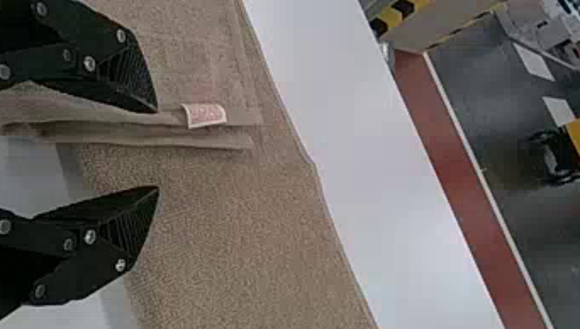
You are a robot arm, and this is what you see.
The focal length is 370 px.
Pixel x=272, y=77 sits 1.1 feet from the camera.
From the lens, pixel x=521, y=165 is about 12.0 feet away.
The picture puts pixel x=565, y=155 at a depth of 12.9 feet.
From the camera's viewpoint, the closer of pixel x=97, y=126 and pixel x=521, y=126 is pixel x=97, y=126.
